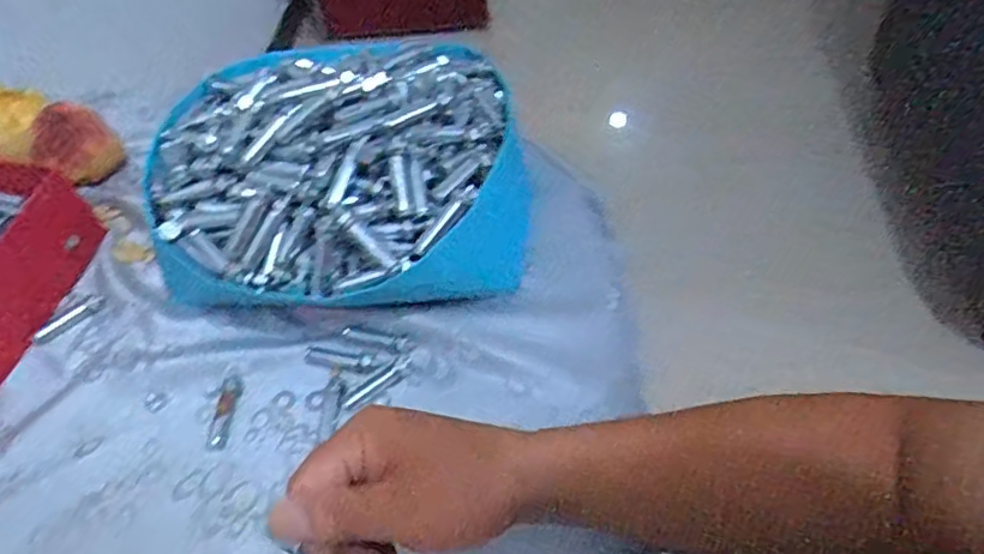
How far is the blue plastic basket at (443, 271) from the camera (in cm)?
53.5
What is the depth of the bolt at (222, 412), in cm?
47.7
